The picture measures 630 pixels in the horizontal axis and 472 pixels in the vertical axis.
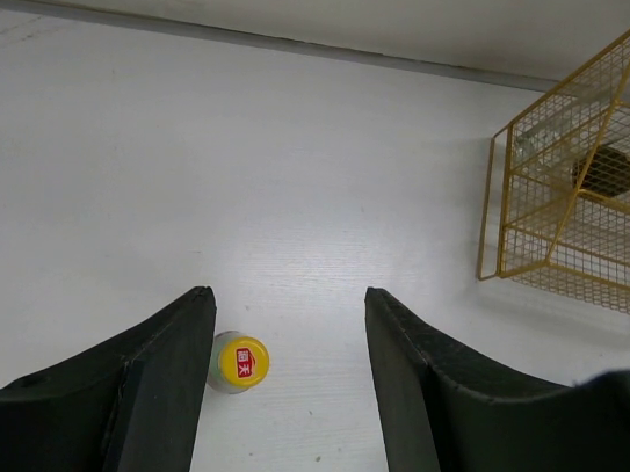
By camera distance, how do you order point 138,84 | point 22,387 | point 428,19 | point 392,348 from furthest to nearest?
point 428,19 > point 138,84 > point 392,348 > point 22,387

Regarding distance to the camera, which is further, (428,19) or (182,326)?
(428,19)

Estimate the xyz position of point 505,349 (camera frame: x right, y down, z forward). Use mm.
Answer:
(235, 140, 558)

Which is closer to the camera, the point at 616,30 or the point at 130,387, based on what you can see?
the point at 130,387

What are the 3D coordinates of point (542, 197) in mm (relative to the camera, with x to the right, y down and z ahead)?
(309, -52, 620)

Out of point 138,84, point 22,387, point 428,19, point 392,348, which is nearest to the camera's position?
point 22,387

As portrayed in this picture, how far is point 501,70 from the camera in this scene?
26.99 inches

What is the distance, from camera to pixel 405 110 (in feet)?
2.017

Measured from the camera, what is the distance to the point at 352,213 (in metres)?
0.552

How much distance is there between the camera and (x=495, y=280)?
1.909 ft

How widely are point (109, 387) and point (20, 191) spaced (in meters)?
0.479

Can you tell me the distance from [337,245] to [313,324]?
9.7 cm

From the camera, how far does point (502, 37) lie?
617 mm

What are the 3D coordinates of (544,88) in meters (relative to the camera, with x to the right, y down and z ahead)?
(0.352, -0.225, 0.701)

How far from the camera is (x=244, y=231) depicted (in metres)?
0.511

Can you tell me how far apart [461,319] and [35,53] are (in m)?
0.581

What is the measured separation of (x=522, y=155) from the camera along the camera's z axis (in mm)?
609

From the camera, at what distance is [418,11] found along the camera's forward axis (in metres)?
0.566

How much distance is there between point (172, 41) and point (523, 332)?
566 millimetres

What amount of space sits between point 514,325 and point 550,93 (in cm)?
28.7

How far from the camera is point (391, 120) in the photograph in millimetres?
605

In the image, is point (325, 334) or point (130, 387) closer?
point (130, 387)

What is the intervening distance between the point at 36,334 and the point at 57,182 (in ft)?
0.516
